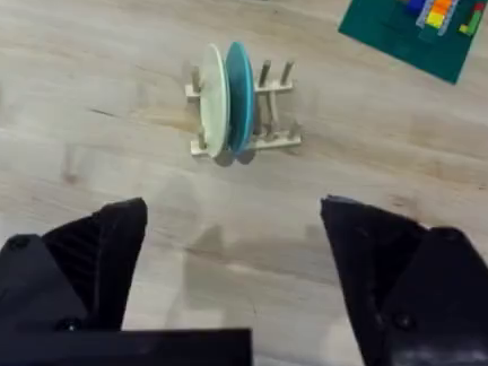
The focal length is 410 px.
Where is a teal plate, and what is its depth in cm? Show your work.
Location: (240, 70)
Edges: (239, 42), (242, 151)
Size in the image = √((242 − 239)² + (151 − 42)²) = 109 px
Real size ≈ 10.6 cm
Distance = focal length × real size ÷ size in the image = 410 × 10.6 ÷ 109 = 39.9 cm
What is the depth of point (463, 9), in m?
0.528
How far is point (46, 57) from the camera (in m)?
0.491
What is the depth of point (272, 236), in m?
0.465
